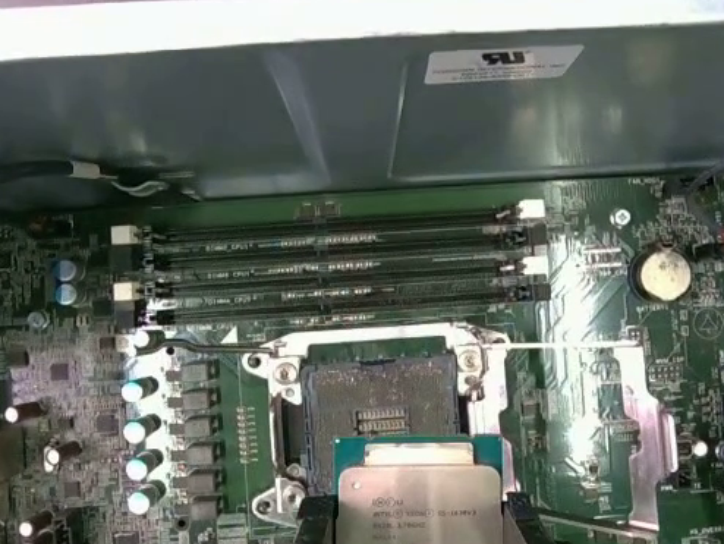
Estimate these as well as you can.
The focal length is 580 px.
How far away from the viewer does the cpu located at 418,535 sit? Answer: 0.146 m.
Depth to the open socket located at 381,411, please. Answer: 0.220 m.
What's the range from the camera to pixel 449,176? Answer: 0.221 m.
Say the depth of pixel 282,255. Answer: 0.225 m.
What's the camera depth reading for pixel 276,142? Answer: 0.166 m.
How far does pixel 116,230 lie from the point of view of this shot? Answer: 0.210 m.
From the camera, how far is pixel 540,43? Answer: 0.109 m.
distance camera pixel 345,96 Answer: 0.131 m.
